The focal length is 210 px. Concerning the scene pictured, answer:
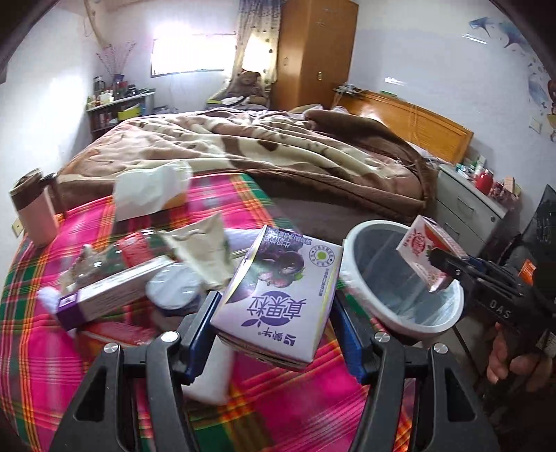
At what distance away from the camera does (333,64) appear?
1.519 m

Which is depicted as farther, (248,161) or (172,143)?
(172,143)

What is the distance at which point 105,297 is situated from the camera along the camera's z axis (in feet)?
0.452

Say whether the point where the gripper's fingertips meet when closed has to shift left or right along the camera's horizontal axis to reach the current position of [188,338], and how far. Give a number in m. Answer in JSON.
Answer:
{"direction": "left", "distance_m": 0.034}

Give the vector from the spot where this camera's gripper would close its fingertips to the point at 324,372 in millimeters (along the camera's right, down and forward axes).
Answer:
(48, 91, 43)

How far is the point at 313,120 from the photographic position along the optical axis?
3.716ft

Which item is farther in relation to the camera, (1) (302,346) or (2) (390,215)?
(2) (390,215)

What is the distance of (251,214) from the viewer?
34.7 centimetres

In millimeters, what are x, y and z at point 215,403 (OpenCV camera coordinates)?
(-48, 132, 131)

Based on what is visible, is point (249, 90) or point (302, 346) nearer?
point (302, 346)

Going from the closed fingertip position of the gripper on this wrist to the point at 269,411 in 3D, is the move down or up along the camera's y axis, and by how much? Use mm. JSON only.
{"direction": "down", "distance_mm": 112}

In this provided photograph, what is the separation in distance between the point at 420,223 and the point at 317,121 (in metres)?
1.161

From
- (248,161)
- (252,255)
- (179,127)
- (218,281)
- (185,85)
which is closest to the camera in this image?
(252,255)

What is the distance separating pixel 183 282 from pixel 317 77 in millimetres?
2195

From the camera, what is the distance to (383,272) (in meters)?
0.421

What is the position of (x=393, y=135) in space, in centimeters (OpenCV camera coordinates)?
(64.6, -56.7, 93.1)

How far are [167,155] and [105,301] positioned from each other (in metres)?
0.662

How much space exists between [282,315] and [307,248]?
1.61 inches

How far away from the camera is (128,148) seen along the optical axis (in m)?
0.676

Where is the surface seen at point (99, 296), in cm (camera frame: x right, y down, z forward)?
(-15.0, 4.8, 13.3)

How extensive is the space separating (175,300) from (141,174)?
0.858ft

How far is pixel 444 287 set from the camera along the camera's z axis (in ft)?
0.536

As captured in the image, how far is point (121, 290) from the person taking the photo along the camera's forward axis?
0.150 metres

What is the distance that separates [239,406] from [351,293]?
187 millimetres

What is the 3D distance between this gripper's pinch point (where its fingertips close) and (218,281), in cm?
9.9

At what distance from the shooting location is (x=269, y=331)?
0.087 meters

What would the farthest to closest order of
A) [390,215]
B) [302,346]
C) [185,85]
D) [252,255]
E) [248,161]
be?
[185,85] > [390,215] > [248,161] > [252,255] > [302,346]
